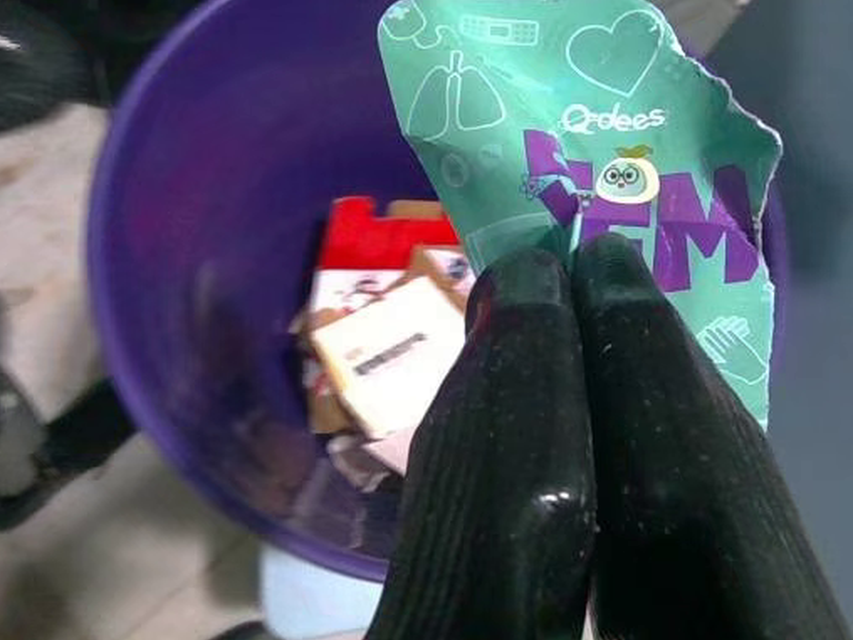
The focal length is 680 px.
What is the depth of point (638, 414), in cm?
6.2
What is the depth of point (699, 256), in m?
0.129
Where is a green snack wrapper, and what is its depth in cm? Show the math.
Location: (559, 121)
Endpoints: (377, 36), (759, 243)
Size in pixels = sqrt((759 - 377)^2 + (243 - 36)^2) = 434 px
Real size: about 8.0 cm
Depth = focal length * real size / size in pixels = 680 * 8.0 / 434 = 12.5 cm
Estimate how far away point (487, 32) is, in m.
0.125
